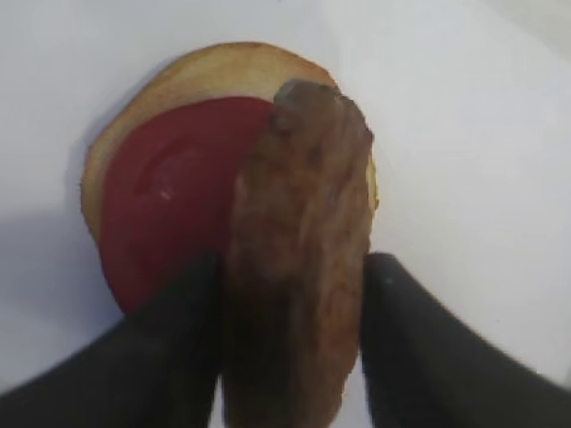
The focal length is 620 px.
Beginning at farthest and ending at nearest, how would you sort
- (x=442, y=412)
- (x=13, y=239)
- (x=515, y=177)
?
(x=515, y=177) > (x=13, y=239) > (x=442, y=412)

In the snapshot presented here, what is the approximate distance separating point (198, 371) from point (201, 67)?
5.20 inches

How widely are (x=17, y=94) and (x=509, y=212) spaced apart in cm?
18.0

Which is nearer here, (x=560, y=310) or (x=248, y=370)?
(x=248, y=370)

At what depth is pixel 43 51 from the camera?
0.203 m

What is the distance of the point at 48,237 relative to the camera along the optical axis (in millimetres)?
213

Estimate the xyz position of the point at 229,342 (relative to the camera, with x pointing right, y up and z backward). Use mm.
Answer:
(-7, -17, -83)

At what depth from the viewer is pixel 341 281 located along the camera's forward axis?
103 millimetres

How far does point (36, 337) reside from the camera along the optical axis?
0.218 m

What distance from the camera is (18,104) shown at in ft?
0.670

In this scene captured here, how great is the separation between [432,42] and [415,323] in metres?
0.156

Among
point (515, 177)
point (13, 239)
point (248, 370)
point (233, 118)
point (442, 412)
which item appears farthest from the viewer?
point (515, 177)

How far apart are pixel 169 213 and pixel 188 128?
0.026 metres

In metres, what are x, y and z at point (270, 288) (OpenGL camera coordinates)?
(-0.003, -0.013, -0.106)

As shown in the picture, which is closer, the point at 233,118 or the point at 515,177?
the point at 233,118

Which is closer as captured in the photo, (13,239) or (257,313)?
(257,313)

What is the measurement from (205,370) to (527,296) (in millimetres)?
195

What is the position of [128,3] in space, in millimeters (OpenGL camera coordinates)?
(-52, 70, -203)

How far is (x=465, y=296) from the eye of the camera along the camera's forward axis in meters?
0.237

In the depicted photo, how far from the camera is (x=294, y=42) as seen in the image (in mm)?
213

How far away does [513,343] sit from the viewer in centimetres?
24.3

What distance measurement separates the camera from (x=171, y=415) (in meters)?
0.064
